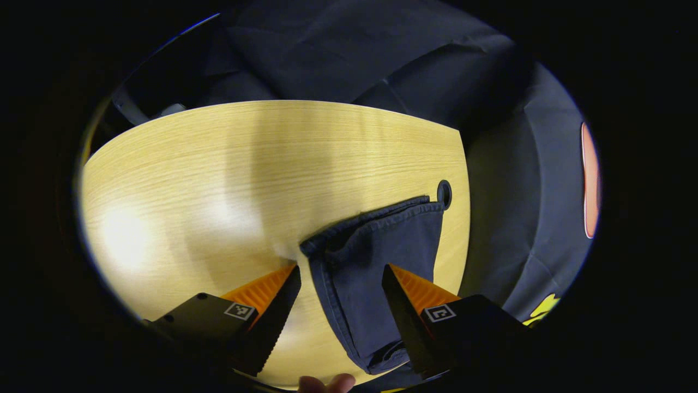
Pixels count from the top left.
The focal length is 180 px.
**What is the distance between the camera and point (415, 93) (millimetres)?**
about 407 millimetres

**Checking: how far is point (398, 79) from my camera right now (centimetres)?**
about 41.1 centimetres

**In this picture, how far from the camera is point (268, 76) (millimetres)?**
about 469 millimetres

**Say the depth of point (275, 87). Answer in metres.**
about 0.533 metres

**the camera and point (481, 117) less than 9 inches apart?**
no

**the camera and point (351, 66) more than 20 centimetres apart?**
yes

